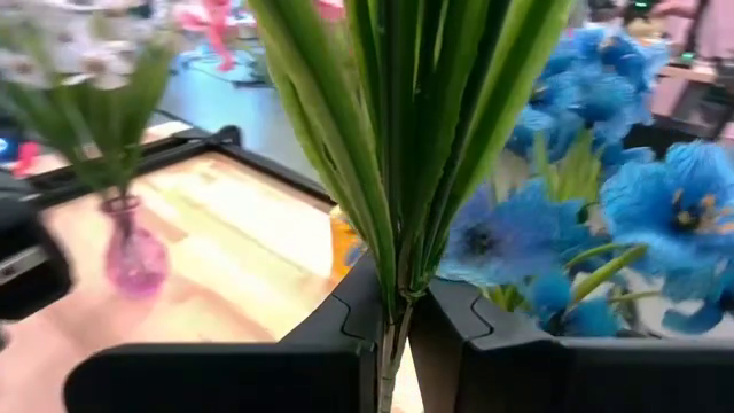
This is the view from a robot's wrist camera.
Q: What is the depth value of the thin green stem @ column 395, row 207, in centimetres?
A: ~7.8 cm
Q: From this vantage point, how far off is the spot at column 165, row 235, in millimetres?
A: ~501 mm
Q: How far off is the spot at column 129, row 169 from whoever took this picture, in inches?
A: ~13.6 in
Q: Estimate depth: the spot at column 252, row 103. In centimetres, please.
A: ~334.3 cm
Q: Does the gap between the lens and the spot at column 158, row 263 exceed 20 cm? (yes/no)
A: yes
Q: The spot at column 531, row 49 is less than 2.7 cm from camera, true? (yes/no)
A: no
